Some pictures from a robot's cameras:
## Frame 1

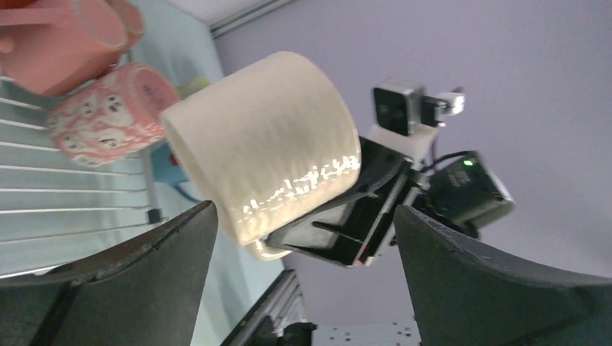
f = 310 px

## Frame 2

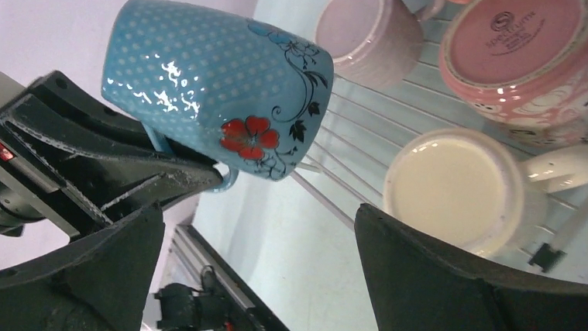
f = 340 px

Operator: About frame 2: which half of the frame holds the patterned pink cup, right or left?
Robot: right
